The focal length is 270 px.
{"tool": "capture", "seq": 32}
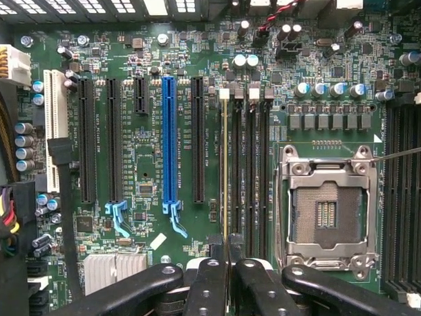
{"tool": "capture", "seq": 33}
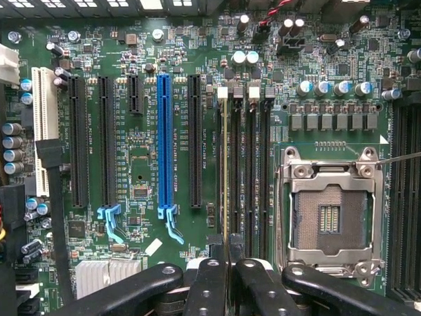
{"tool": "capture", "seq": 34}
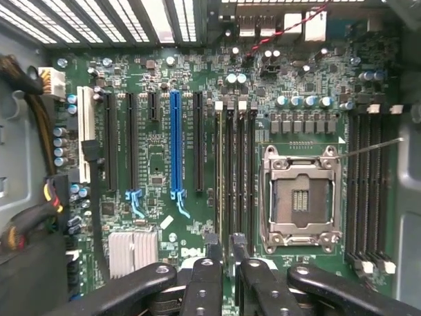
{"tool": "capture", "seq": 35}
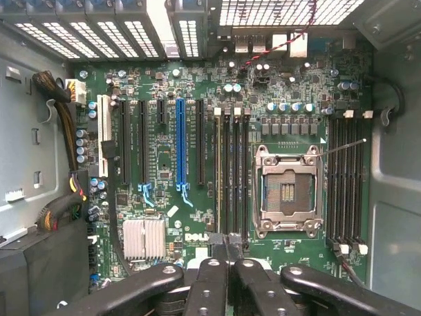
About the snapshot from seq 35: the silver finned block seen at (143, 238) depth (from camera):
29 centimeters
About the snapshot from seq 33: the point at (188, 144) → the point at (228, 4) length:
10 centimeters
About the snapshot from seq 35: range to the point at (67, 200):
24 centimeters
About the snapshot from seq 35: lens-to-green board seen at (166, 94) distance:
29 centimeters
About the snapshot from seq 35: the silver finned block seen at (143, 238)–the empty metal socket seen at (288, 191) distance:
17 centimeters
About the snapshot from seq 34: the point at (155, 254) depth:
25 centimeters
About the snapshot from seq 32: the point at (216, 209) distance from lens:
20 centimeters
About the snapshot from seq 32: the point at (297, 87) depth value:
20 centimeters
